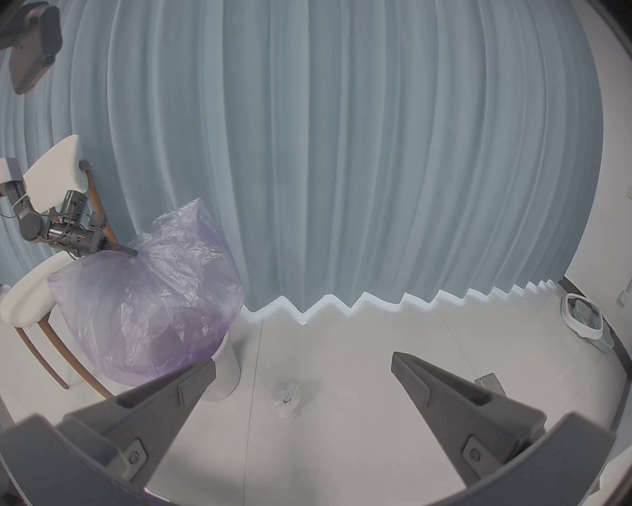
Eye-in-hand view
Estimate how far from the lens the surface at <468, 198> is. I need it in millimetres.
About 562 millimetres.
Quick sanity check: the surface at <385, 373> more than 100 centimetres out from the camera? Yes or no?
No.
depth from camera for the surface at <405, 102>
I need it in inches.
About 16.8 inches.
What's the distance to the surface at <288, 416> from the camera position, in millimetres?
About 423 millimetres.
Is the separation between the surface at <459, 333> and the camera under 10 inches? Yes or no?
No.
